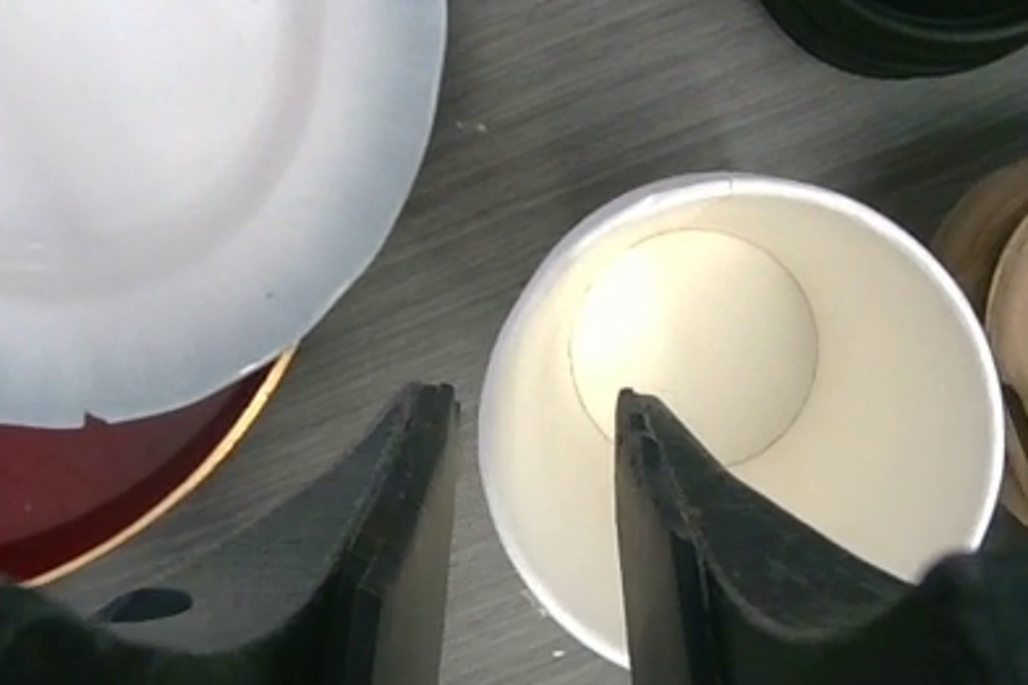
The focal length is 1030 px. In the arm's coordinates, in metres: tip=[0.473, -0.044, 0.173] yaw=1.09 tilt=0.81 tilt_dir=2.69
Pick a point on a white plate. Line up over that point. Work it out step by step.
White plate: pixel (85, 11)
Where the gripper would land: (551, 303)
Error right in the image ≈ -0.129 m
Error up in the image ≈ 0.083 m
Image right, in the arm's axes = (cos(yaw), sin(yaw)) = (cos(1.09), sin(1.09)) = (0.462, 0.887)
Image up, in the arm's axes = (-sin(yaw), cos(yaw)) = (-0.887, 0.462)
Move = error right * image right + error up * image up = -0.129 * (0.462, 0.887) + 0.083 * (-0.887, 0.462) = (-0.133, -0.076) m
Target = tip + move = (0.473, -0.044) + (-0.133, -0.076) = (0.340, -0.120) m
Distance to move = sqrt((-0.133)^2 + (-0.076)^2) = 0.153 m
Lined up before moving (within 0.02 m)? 0.153 >= 0.02, so no
